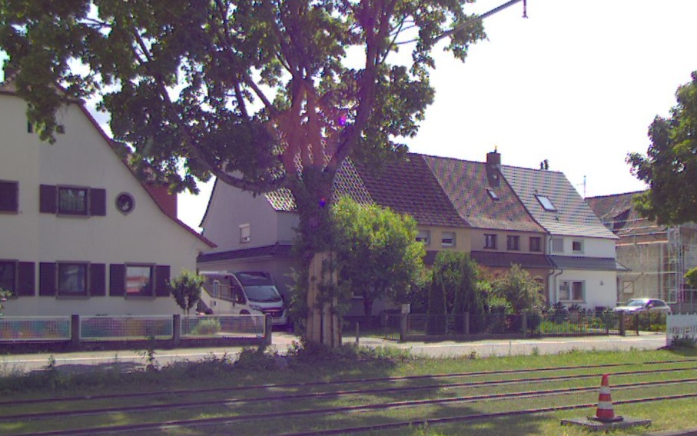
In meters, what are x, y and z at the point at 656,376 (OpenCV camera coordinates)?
(5.80, 2.88, 14.51)

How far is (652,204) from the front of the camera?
2860cm

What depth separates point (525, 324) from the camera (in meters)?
33.3

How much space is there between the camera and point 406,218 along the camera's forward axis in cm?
3675

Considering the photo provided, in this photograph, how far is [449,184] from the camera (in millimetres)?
47707

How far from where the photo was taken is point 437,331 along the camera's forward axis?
29.9 metres

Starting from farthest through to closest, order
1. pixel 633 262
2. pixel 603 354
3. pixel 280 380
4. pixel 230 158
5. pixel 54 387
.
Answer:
pixel 633 262 → pixel 603 354 → pixel 230 158 → pixel 280 380 → pixel 54 387

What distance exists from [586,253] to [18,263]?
1425 inches

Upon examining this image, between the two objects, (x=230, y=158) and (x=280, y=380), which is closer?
(x=280, y=380)

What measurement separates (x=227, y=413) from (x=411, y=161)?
3890cm

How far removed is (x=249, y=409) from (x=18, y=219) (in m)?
20.3

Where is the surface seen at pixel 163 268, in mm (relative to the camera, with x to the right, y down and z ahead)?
(-7390, 1942, 29626)

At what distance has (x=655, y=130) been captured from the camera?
27.9 meters

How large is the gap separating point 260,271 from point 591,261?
953 inches

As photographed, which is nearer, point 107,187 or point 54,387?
point 54,387

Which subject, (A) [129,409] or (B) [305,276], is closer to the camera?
(A) [129,409]

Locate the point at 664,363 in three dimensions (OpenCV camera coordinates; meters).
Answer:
(7.11, 3.18, 17.40)

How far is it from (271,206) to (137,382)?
25.2 meters

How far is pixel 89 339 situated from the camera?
22046mm

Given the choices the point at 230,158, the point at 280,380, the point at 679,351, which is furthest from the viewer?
the point at 679,351

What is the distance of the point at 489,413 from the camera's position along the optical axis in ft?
31.8

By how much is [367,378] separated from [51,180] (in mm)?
18487

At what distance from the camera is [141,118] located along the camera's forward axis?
17.5 meters
